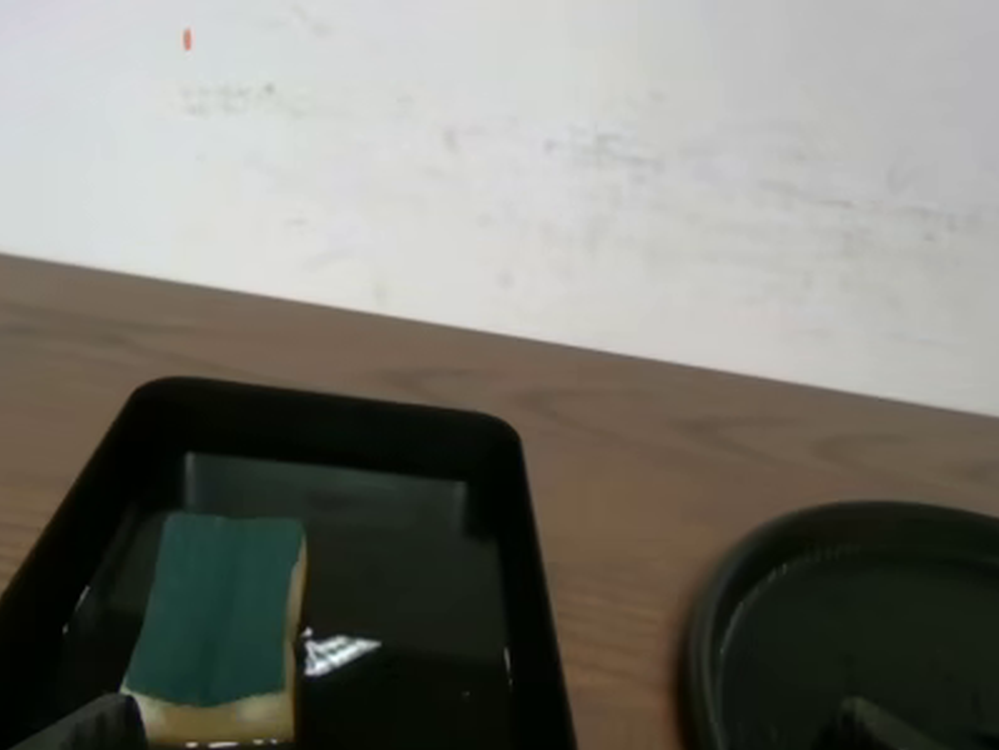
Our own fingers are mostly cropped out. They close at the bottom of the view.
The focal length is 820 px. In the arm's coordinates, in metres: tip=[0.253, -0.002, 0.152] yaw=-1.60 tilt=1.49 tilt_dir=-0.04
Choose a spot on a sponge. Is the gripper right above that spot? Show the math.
Sponge: pixel (212, 676)
Where the gripper would land: below the image
Offset right in the image ≈ -0.068 m
Offset up in the image ≈ 0.133 m
Image right, in the arm's axes = (cos(yaw), sin(yaw)) = (cos(-1.60), sin(-1.60)) = (-0.029, -1.000)
Image up, in the arm's axes = (-sin(yaw), cos(yaw)) = (1.000, -0.029)
Move = offset right × image right + offset up × image up = -0.068 × (-0.029, -1.000) + 0.133 × (1.000, -0.029) = (0.135, 0.064) m
New position = tip + move = (0.253, -0.002) + (0.135, 0.064) = (0.388, 0.062) m
Distance to move = √(0.135² + 0.064²) = 0.149 m
Lined up (within 0.02 m)? 0.149 ≥ 0.02, so no
